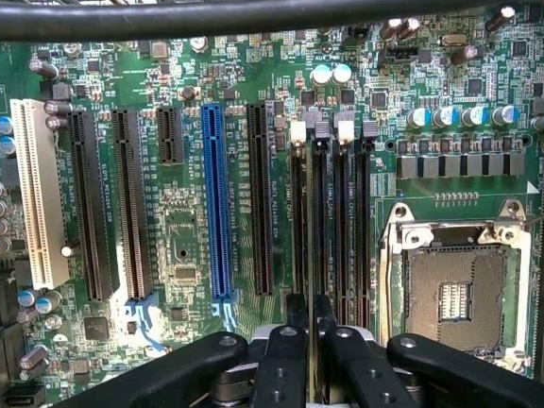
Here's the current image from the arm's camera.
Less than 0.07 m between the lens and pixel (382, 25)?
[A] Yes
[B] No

B

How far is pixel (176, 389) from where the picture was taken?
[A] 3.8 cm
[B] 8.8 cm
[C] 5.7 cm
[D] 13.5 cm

B

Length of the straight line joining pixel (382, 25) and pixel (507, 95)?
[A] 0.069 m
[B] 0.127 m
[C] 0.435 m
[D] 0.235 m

A

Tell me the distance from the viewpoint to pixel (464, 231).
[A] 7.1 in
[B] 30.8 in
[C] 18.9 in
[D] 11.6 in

A

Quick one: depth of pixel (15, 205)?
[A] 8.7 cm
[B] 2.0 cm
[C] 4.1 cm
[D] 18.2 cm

D

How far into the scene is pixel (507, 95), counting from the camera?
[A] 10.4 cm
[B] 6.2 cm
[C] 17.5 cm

C

